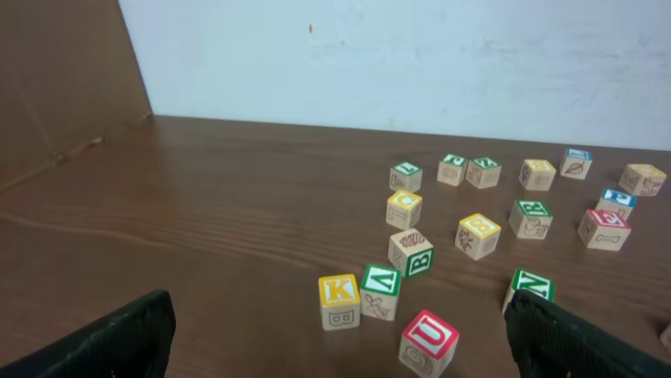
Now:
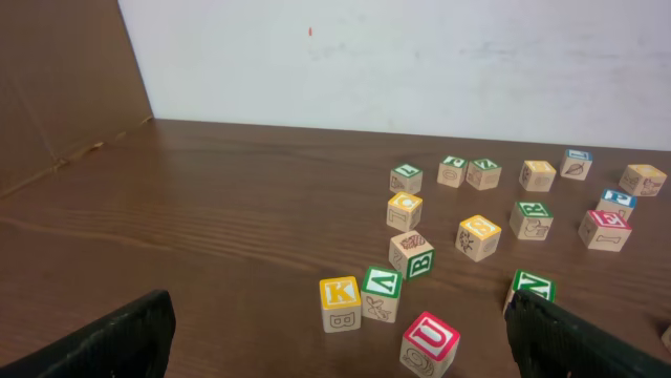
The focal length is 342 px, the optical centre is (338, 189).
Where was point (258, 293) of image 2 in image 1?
[257, 290]
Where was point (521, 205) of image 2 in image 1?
[521, 204]
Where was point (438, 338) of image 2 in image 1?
[437, 336]
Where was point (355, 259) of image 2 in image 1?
[355, 257]
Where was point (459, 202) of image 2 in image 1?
[459, 200]
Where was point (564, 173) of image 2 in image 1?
[564, 172]
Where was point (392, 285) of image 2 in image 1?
[391, 283]
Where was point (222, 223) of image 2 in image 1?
[221, 220]
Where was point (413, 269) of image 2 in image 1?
[412, 267]
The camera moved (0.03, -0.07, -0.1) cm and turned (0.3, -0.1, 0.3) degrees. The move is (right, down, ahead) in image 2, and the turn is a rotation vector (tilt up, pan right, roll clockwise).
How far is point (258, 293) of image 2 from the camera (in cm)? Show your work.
Match in image 1: (257, 290)
Lens distortion: small
Corrected for the turn = (257, 290) rotated by (-0.3, 0.1, -0.3) degrees = (258, 292)
Shift in y = 292 - 293 = -1 px, too small to triangulate
Depth by eye ~ 31.1 cm
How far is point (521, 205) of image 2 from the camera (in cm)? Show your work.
Match in image 1: (521, 204)
Lens distortion: small
Corrected for the turn = (521, 204) rotated by (-0.3, 0.1, -0.3) degrees = (522, 205)
Shift in x = 522 - 521 = 1 px, too small to triangulate
Depth by eye ~ 36.7 cm
